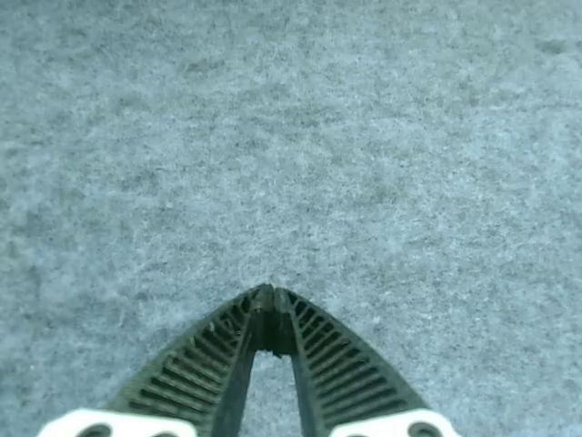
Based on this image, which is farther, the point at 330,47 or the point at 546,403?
the point at 330,47

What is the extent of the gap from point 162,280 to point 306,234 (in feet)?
0.193

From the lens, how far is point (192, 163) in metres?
0.175

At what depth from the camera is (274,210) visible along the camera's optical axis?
16.9cm

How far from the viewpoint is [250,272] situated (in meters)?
0.159

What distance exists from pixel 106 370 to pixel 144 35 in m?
0.151

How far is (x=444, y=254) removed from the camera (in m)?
0.166

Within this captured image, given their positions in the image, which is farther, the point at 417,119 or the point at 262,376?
the point at 417,119

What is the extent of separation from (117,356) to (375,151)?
0.131 m

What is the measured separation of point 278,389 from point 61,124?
14.3 centimetres

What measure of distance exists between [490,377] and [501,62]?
0.150 metres

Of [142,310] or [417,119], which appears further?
[417,119]

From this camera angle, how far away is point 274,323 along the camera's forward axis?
0.381 ft

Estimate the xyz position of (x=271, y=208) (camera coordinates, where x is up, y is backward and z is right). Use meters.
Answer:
(0.004, -0.170, -0.012)

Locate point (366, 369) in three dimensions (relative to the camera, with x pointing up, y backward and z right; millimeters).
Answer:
(-33, -91, 15)

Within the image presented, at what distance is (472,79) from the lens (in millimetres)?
201

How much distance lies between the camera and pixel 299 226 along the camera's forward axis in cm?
16.8

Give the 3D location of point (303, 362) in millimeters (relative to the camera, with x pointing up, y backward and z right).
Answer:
(-33, -94, 0)

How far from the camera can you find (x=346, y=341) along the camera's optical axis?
0.100m

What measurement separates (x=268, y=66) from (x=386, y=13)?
7.1cm

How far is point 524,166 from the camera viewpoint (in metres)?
0.183
